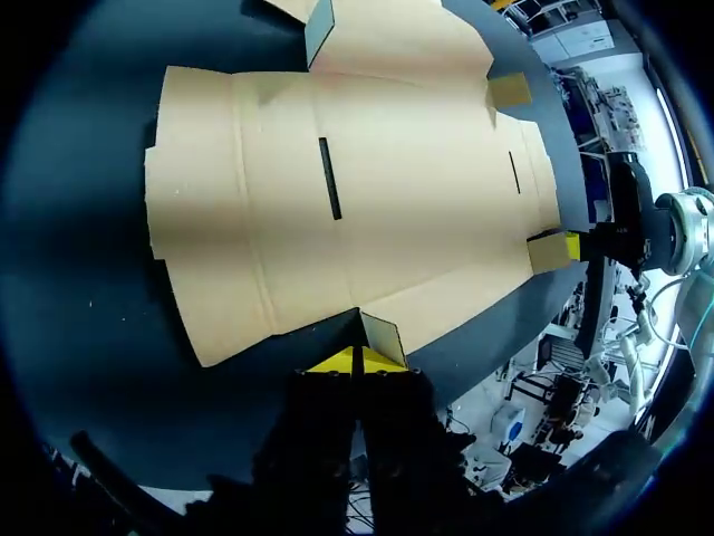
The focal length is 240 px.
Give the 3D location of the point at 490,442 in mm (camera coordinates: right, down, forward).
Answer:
(1480, 2036, 1754)

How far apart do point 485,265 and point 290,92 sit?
17.7 centimetres

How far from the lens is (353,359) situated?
0.098 meters

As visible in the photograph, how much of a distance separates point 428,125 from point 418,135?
1.5cm

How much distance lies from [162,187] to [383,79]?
14.3 centimetres

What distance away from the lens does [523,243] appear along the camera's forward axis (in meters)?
0.193

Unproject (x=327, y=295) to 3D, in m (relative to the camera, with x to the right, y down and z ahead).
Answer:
(-0.016, 0.016, 0.115)

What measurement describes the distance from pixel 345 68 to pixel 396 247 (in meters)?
0.116

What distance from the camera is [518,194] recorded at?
0.186m

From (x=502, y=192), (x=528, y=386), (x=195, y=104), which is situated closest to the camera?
(x=195, y=104)

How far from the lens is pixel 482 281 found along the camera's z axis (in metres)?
0.163

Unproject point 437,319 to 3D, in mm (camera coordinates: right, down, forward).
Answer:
(52, 38, 147)

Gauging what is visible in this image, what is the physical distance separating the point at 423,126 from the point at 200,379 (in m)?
0.200

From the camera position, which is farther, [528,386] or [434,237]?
[528,386]

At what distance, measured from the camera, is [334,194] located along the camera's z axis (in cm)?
11.3

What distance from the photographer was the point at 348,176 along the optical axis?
0.116m

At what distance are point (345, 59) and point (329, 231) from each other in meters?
0.113

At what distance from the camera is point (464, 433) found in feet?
2.422

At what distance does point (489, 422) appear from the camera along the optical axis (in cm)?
164.6

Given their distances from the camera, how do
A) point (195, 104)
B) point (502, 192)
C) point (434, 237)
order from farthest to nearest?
point (502, 192)
point (434, 237)
point (195, 104)

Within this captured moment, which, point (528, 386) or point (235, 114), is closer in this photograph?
point (235, 114)

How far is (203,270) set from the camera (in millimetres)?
91

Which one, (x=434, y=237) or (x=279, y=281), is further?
(x=434, y=237)
